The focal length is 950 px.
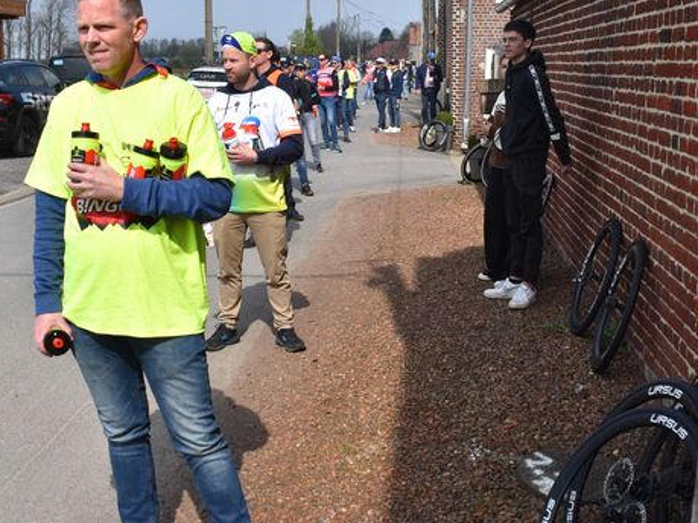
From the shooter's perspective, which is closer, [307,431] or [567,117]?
[307,431]

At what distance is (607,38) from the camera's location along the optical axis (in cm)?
672

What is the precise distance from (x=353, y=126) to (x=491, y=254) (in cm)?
2191

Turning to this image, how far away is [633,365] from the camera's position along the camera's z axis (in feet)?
17.7

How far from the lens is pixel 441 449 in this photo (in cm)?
454

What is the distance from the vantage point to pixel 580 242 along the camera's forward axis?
25.1 feet

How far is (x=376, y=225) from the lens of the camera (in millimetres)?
11477

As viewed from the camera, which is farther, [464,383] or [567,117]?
[567,117]

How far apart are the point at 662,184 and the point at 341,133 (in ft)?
70.2

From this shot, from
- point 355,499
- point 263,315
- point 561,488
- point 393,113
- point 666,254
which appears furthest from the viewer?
point 393,113

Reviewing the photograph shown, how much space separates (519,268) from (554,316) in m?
0.68

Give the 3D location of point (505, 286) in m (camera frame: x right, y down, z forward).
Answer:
(1.21, 0.19, 7.33)

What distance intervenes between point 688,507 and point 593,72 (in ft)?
16.1

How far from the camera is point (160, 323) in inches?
129

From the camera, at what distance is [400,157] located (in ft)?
65.5

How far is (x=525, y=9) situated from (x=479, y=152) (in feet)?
6.35

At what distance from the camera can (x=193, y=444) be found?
134 inches

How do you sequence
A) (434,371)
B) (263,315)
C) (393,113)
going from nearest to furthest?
(434,371) → (263,315) → (393,113)

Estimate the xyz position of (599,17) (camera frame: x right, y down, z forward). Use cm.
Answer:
(186, -181, 702)

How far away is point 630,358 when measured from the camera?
5.49 metres

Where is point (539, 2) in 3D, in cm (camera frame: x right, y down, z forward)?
(212, -290, 1062)

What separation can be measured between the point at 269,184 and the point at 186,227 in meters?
2.89

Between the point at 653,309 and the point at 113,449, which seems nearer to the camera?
the point at 113,449
